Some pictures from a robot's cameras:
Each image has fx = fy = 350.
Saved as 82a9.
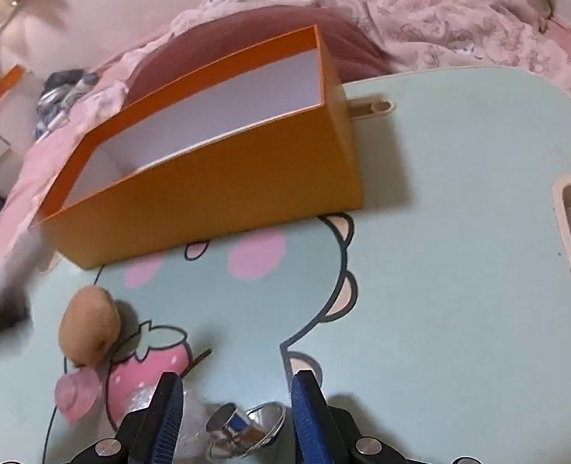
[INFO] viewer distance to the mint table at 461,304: 13 cm.
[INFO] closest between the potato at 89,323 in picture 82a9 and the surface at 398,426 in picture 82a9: The surface at 398,426 in picture 82a9.
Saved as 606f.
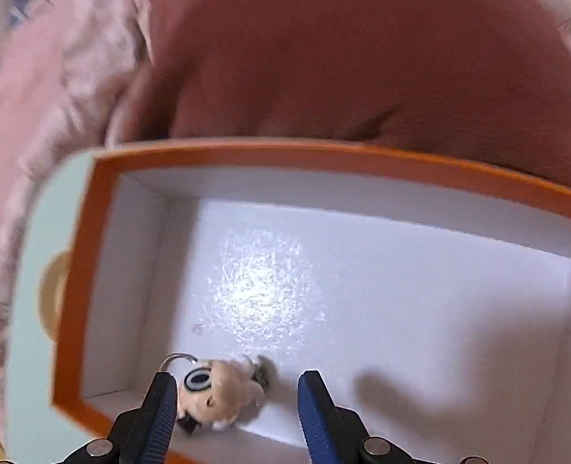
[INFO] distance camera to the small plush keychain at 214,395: 14 cm.
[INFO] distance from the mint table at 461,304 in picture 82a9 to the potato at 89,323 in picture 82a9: 20 cm.
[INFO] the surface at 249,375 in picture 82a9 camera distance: 15 cm.
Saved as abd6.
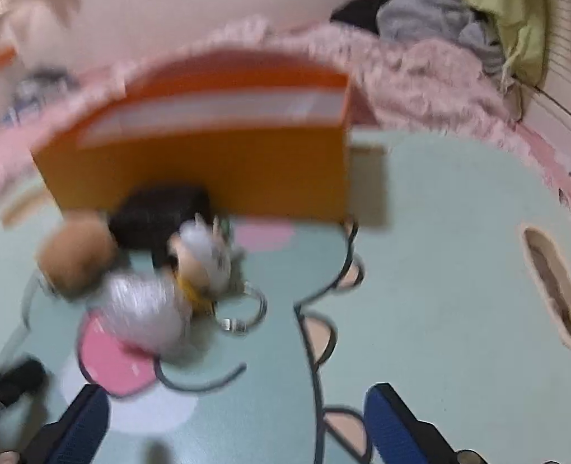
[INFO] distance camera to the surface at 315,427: 11 cm.
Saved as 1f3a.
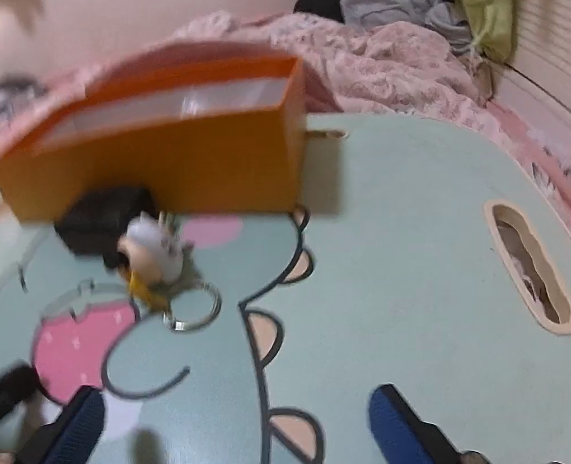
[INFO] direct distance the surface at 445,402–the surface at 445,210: 12 cm.
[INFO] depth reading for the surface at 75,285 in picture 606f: 15 cm.
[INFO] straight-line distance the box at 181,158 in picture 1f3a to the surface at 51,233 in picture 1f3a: 13 cm.
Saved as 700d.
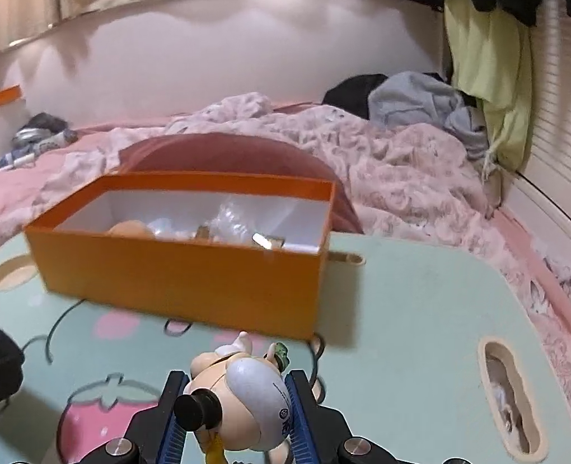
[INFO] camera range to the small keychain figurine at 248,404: 9 cm.
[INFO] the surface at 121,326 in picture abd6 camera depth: 13 cm.
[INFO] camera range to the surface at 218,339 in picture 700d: 22 cm.
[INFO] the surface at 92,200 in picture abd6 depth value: 24 cm.
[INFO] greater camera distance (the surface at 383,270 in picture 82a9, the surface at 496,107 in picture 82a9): The surface at 496,107 in picture 82a9.
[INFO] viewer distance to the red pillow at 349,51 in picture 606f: 15 cm.
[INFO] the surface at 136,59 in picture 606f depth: 41 cm.
